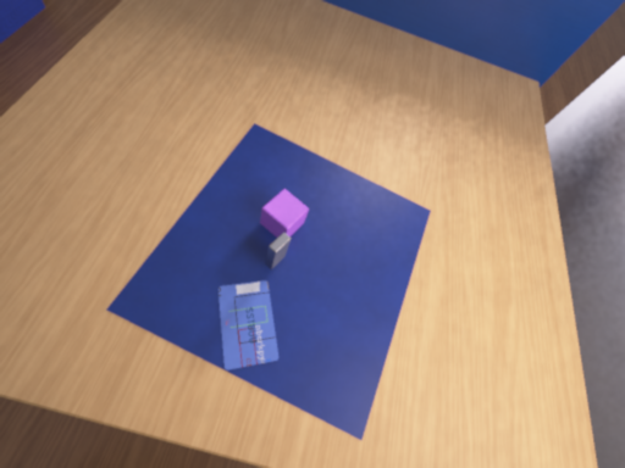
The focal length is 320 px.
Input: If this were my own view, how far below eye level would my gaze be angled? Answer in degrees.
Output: 61°
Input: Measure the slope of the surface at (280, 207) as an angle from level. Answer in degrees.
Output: 0°
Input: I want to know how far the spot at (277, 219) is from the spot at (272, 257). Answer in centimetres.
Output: 4 cm
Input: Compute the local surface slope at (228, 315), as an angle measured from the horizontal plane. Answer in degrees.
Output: 0°
